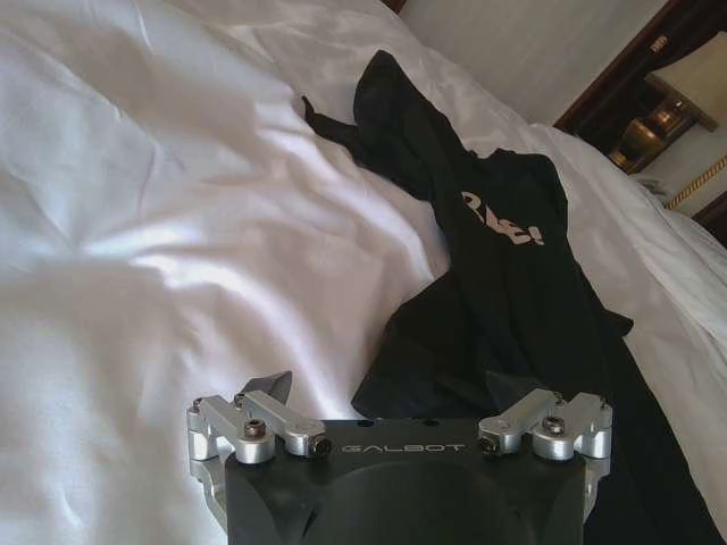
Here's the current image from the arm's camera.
* **the point at <515, 217>-the point at <265, 319> closer to camera:** point at <265, 319>
* **the point at <599, 241> / the point at <63, 425> distance (cm):** 90.2
* **the point at <320, 108>-the point at <33, 457> closer to camera:** point at <33, 457>
* **range to the point at <63, 425> (cm):** 17.5
